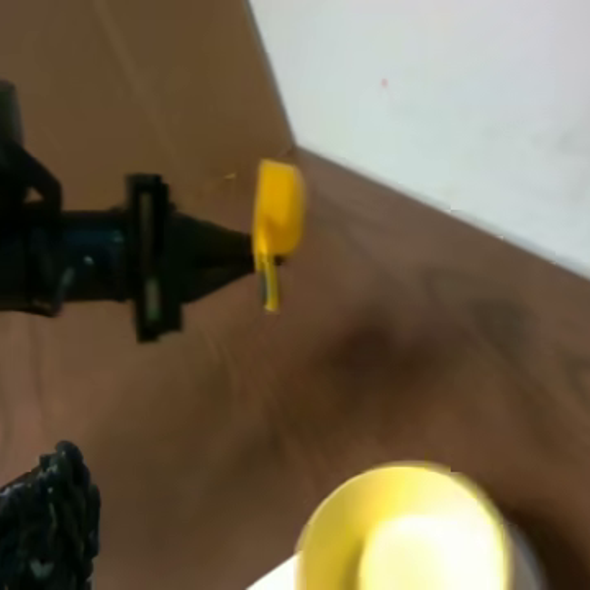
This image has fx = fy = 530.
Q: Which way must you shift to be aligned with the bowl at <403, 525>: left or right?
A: Right, that's it.
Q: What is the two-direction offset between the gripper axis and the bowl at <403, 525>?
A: Shift 40 millimetres right and 209 millimetres down.
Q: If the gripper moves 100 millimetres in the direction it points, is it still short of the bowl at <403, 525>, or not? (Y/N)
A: Y
